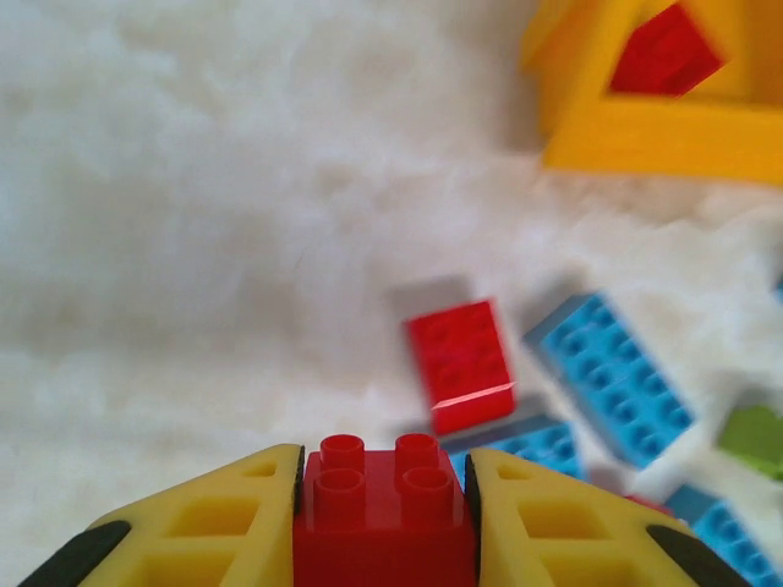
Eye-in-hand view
Does the blue lego at (582, 343) stretch wider than 1.6 cm? (Y/N) Y
Tell me how far into the scene the blue lego at (582, 343) sits, measured from the camera. Roughly is fine. Reply in plain English. Around 18 cm.
What distance separates the red lego at (382, 520) from the camera? Roughly is fine. Reply in plain English. That's 8 cm.
Estimate, in the real 3D scene, the distance from the green lego at (751, 437) to the red lego at (382, 520). Roughly is fine. Reply in plain English. Roughly 19 cm in a straight line.
